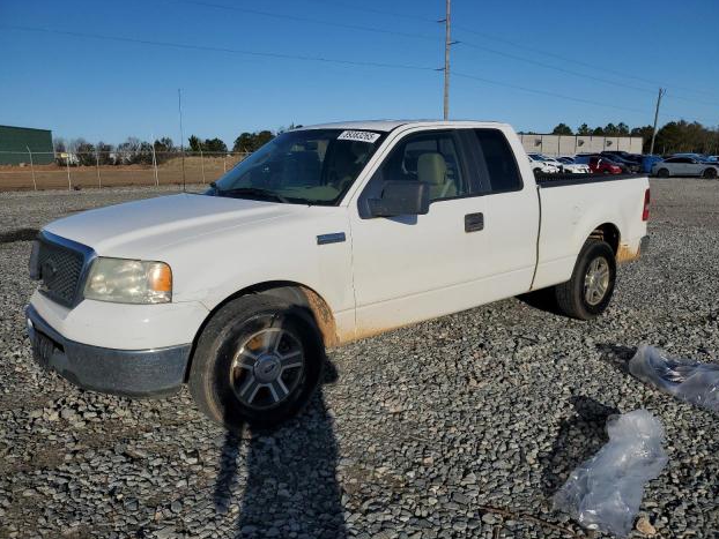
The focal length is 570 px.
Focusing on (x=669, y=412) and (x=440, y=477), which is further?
(x=669, y=412)

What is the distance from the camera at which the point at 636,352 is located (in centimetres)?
454

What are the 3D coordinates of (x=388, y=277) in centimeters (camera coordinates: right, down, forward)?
(20, 6, 392)

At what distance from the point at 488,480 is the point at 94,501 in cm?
200

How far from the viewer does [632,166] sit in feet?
123

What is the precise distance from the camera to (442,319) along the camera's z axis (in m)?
5.69

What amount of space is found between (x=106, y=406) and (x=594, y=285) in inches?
177

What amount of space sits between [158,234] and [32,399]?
171cm

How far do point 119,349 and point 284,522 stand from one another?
3.95ft

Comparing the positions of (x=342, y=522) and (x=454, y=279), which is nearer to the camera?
(x=342, y=522)

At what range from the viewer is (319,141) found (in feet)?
14.5

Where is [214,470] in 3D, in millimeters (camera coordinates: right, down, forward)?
(-787, 1092, 3115)

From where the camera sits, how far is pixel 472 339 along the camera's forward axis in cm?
515

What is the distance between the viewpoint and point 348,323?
12.5ft

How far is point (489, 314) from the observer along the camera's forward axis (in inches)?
231

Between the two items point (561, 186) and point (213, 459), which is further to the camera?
point (561, 186)

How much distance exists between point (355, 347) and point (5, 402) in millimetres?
2614

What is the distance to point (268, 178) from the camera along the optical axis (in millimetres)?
4309

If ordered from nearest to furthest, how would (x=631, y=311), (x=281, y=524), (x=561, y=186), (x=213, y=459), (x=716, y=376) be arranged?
(x=281, y=524) → (x=213, y=459) → (x=716, y=376) → (x=561, y=186) → (x=631, y=311)

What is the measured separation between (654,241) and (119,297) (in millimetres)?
10644

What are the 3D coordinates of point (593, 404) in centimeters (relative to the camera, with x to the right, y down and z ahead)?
(159, 92, 388)

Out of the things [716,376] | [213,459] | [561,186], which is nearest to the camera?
[213,459]

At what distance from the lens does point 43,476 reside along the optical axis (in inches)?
120
